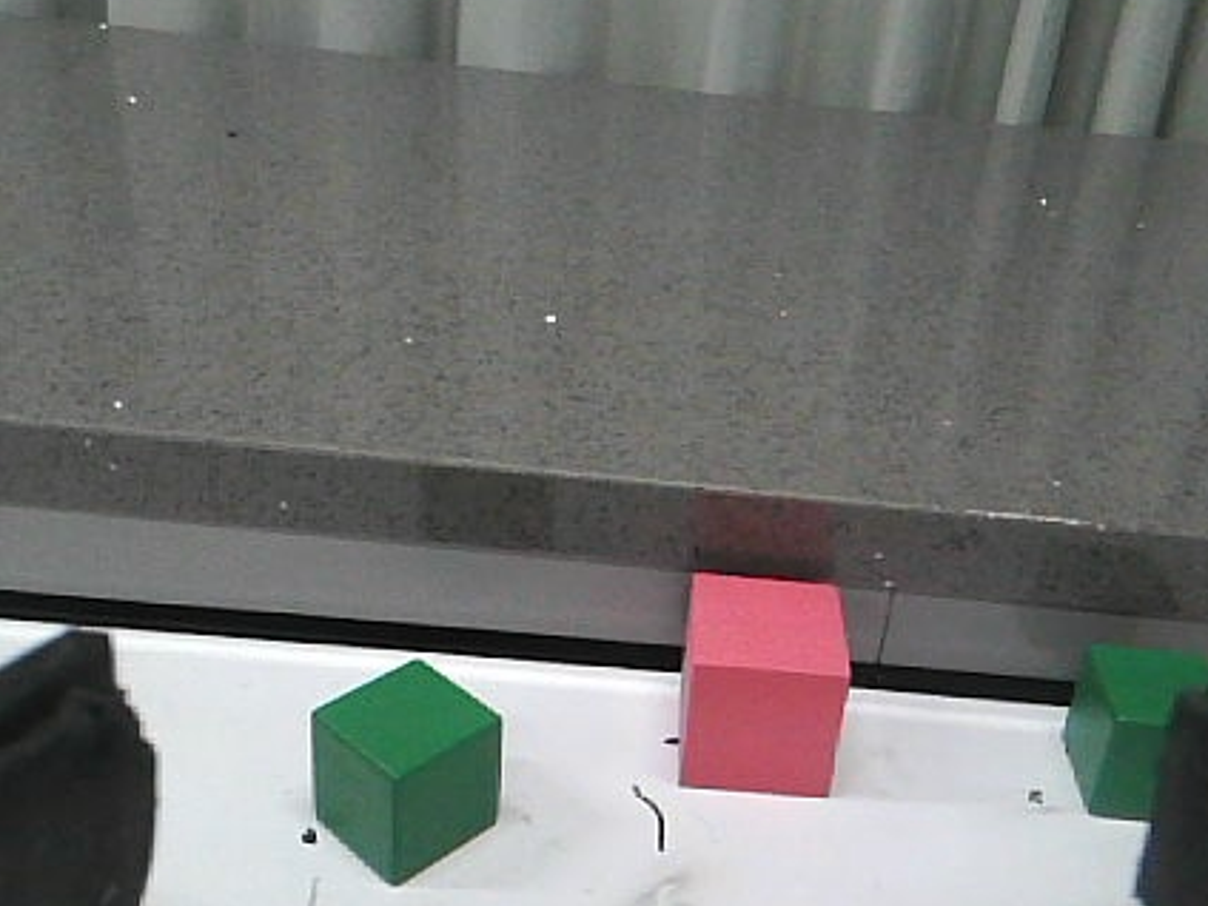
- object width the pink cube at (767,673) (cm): 5.9
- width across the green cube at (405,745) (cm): 7.4
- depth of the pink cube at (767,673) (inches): 20.2
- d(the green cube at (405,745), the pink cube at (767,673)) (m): 0.132
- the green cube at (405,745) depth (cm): 47.6
